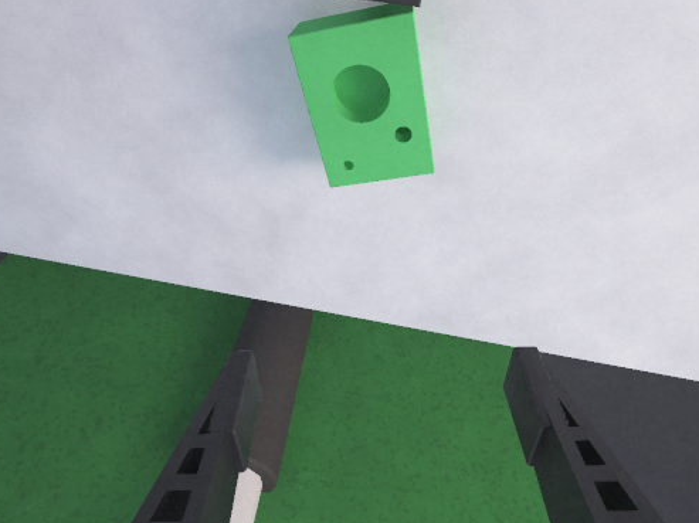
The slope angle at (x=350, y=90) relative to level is 0 deg.
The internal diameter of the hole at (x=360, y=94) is 2.8 cm.
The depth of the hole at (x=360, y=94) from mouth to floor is 1.3 cm.
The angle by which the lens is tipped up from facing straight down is 40 deg.
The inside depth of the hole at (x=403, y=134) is 1.0 cm.
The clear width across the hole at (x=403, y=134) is 0.8 cm.
